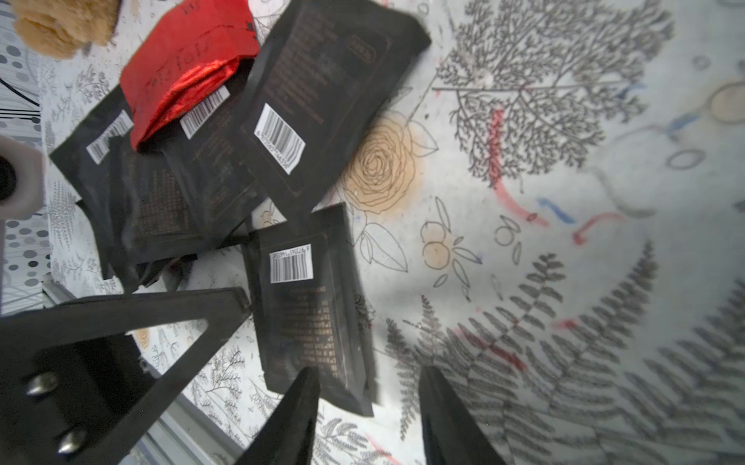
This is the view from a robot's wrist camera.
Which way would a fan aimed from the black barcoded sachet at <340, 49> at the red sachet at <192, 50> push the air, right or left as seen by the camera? left
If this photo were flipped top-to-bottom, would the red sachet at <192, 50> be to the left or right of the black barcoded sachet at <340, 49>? left
